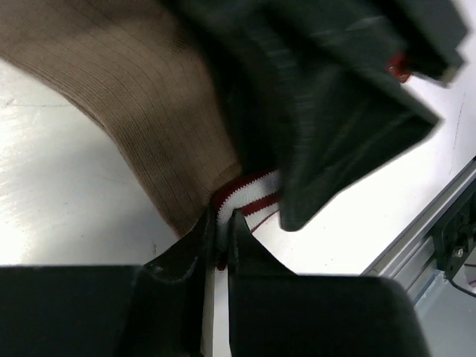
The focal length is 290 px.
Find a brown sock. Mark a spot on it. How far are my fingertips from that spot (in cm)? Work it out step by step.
Where the fingertips would meet: at (225, 215), depth ≈ 14.9 cm
Brown sock: at (120, 57), depth ≈ 13.0 cm
Ahead = object depth − fingertip depth = 13.0 − 14.9 = -1.9 cm
Right of the fingertips ≈ -4.7 cm
Down from the fingertips ≈ -7.3 cm
Total distance = √(ahead² + right² + down²) = √((-1.9)² + (-4.7)² + (-7.3)²) = 8.9 cm
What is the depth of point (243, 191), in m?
0.144
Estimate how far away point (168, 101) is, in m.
0.141
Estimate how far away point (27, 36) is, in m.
0.111
